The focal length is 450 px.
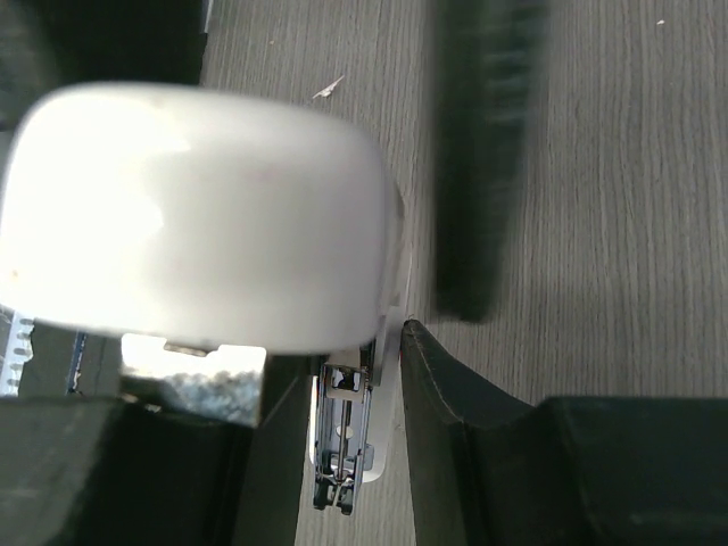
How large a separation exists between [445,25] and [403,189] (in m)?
0.105

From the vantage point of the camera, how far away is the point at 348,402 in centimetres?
12.1

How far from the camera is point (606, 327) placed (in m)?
0.215

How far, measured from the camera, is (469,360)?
0.756ft

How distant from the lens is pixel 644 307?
0.694 ft

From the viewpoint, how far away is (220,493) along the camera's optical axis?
0.042 metres

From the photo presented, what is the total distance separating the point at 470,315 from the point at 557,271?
0.049 metres

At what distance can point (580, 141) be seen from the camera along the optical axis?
9.16 inches

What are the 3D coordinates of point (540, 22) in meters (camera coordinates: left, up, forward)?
(-0.099, 0.141, 0.249)

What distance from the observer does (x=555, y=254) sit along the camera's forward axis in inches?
8.94

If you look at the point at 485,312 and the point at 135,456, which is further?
the point at 485,312

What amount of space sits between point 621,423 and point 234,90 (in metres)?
0.320

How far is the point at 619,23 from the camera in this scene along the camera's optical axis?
237 millimetres

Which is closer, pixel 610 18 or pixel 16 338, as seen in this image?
pixel 610 18

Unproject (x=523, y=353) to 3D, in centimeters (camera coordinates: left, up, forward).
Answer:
(-8.0, -4.1, 22.4)

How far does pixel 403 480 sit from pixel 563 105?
239mm

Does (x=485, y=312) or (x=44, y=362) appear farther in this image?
(x=44, y=362)
